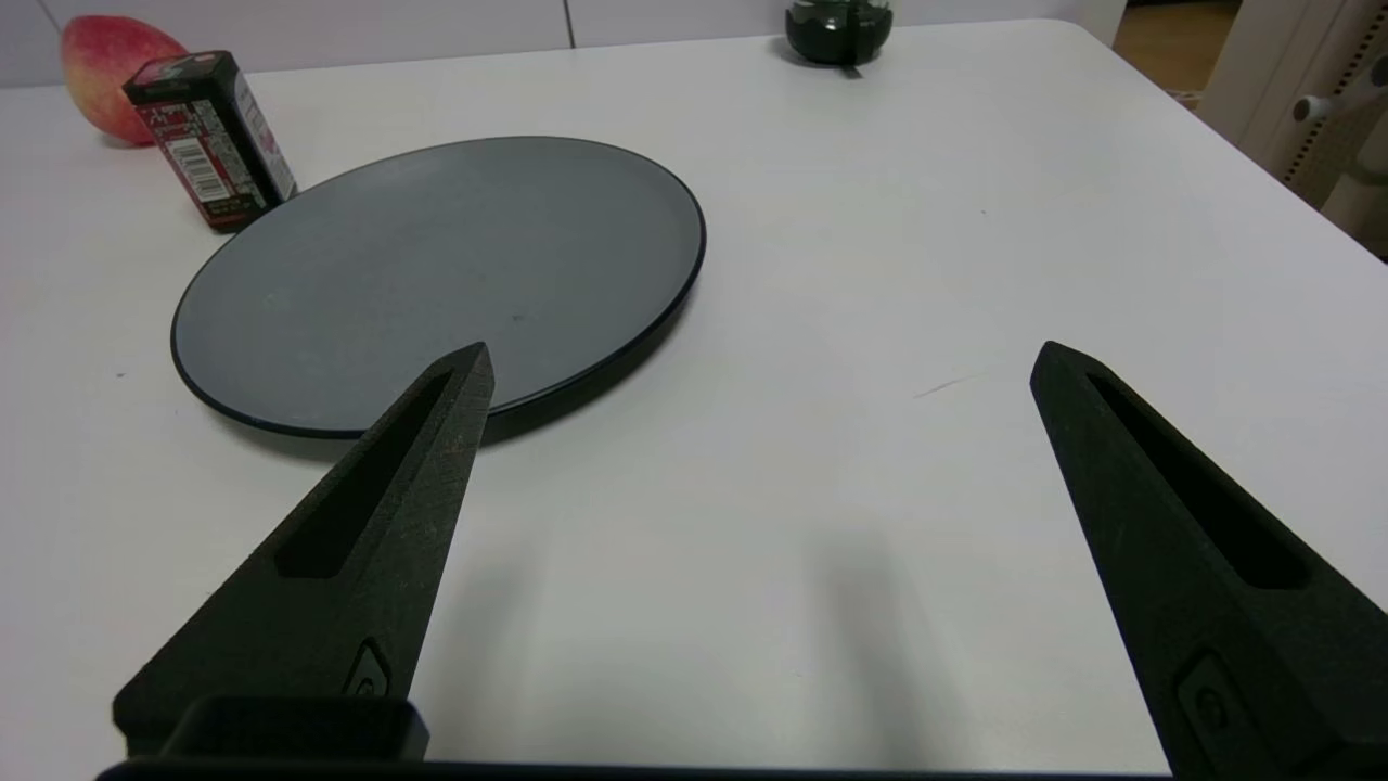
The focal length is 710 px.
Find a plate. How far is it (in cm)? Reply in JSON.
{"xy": [435, 272], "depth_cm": 33.9}
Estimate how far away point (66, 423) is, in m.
0.291
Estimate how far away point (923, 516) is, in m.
0.234
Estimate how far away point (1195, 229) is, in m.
0.345
